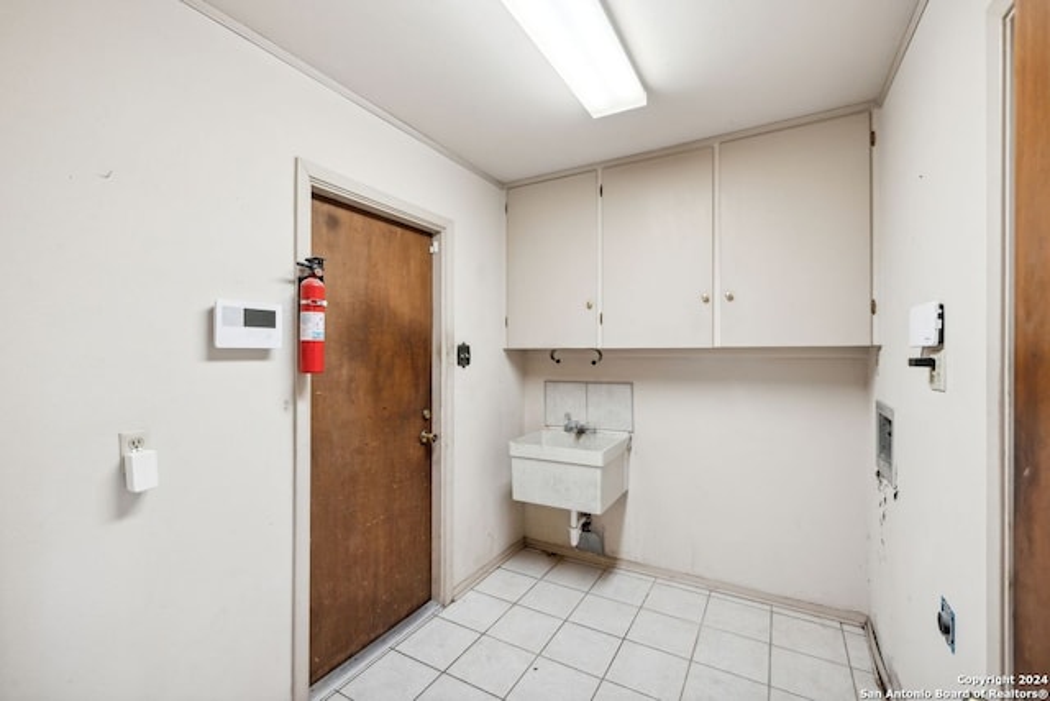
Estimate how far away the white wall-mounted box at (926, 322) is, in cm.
120.6
